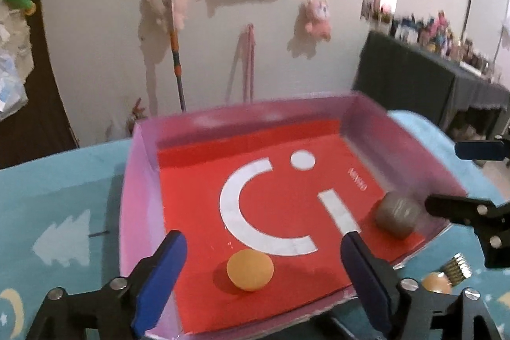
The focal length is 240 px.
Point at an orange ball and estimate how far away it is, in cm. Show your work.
Pixel: (250, 268)
Edges: (227, 262), (271, 278)
Apparent size = √((271 − 227)² + (278 − 262)²) = 47 px
True size ≈ 3.7 cm
Depth = focal length × true size / apparent size = 240 × 3.7 / 47 = 18.9 cm
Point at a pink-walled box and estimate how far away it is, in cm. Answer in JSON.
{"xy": [139, 195], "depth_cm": 19.9}
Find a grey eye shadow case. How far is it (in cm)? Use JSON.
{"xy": [397, 213], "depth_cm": 22.4}
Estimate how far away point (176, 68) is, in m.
0.945
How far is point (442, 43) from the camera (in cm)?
113.8
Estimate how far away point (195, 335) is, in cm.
14.5
